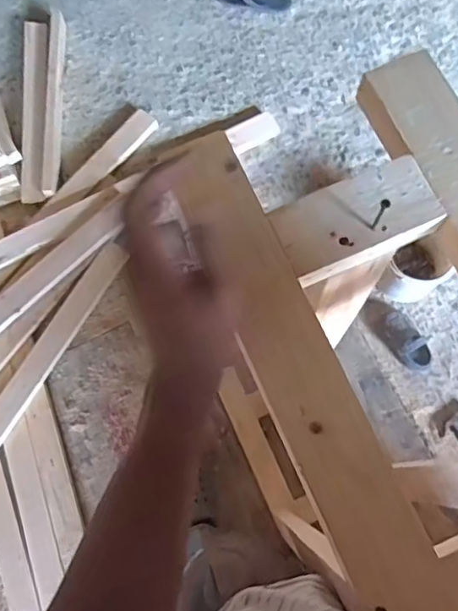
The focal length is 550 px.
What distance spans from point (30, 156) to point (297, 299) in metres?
1.36

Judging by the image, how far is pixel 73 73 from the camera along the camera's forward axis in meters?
1.70

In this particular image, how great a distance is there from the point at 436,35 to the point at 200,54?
0.74m

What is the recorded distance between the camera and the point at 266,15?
5.831 ft

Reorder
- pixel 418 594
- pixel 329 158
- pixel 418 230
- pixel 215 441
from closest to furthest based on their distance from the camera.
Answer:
1. pixel 418 594
2. pixel 418 230
3. pixel 215 441
4. pixel 329 158

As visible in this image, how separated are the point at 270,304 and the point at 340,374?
7.6 centimetres

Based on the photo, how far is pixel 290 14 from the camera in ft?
5.84

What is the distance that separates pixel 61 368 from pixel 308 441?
3.777ft

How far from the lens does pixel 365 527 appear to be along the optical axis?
1.232ft

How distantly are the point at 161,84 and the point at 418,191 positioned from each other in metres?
1.42

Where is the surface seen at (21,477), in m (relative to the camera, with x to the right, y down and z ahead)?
(-0.514, 0.425, 1.334)

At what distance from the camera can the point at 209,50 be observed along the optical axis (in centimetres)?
173.9

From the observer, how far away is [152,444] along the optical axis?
1.198 ft

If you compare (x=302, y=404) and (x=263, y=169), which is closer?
(x=302, y=404)

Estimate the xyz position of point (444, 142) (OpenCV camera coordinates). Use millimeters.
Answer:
(182, -138, 469)

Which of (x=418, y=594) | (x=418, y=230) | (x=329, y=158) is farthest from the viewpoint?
(x=329, y=158)

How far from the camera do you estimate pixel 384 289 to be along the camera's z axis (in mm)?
1506

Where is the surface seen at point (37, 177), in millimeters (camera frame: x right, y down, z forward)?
(-543, -364, 1561)

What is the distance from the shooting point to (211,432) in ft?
4.53

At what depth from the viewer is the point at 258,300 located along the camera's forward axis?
430 millimetres

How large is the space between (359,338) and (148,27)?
1189mm

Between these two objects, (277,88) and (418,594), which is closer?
(418,594)
